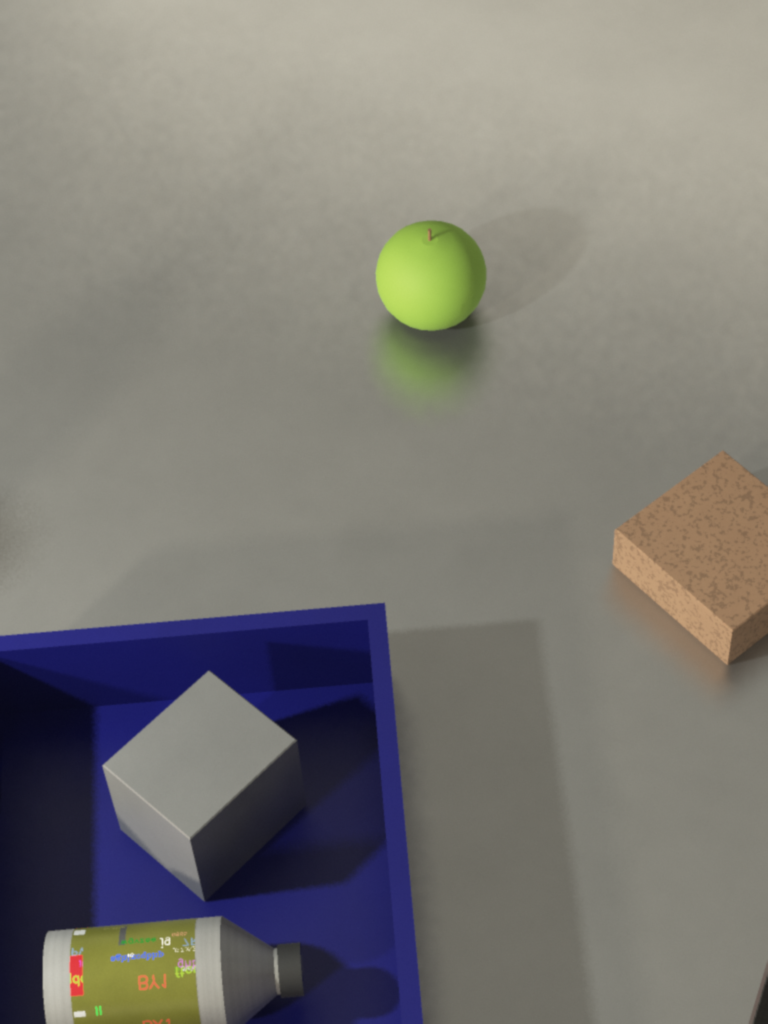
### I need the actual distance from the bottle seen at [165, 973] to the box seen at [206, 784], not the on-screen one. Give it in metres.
0.11

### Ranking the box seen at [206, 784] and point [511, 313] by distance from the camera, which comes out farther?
point [511, 313]

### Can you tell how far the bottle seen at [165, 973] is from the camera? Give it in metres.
1.22

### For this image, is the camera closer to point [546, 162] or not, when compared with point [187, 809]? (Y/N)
N

